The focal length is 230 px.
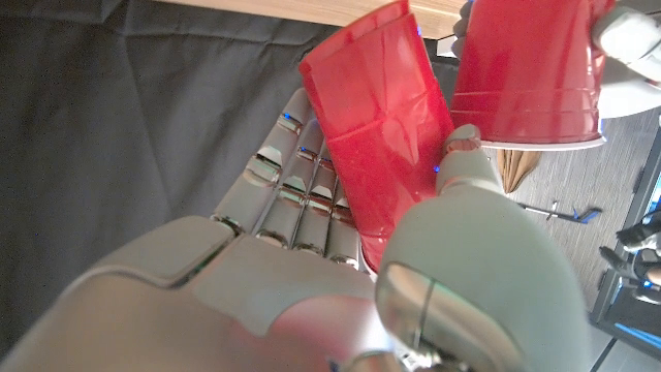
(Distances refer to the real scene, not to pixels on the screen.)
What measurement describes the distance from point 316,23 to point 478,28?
22.51 inches

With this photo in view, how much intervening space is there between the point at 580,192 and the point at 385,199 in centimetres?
215.1

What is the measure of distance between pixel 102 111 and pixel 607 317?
265.7cm

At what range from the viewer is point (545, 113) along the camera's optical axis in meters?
0.138

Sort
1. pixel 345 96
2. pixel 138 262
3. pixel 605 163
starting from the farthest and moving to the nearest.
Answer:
pixel 605 163 → pixel 345 96 → pixel 138 262

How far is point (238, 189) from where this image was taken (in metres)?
0.097

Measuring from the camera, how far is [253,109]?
0.589 m

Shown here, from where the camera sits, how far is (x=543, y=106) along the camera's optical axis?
5.42 inches

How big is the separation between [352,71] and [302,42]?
614 millimetres

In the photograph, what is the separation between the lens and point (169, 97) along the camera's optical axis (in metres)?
0.500

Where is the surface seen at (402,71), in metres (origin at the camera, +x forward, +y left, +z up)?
(0.092, -0.027, 0.045)

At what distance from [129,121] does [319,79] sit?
0.571 meters

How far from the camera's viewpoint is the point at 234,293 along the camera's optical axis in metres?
0.061

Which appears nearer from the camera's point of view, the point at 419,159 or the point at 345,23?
the point at 419,159

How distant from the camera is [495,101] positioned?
0.148 m

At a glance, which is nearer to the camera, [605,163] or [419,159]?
[419,159]

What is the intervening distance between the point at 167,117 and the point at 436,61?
89.5 centimetres

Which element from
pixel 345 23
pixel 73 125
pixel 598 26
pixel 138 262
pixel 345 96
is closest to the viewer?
pixel 138 262

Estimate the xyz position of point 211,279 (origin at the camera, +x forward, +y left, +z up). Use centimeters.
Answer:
(6.2, 3.3, -2.1)

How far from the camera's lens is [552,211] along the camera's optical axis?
1.665m

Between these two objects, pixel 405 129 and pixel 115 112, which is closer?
pixel 405 129

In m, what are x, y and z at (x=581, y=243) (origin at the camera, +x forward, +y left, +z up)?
(1.566, -1.688, -0.310)

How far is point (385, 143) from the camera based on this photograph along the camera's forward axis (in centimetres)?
10.1
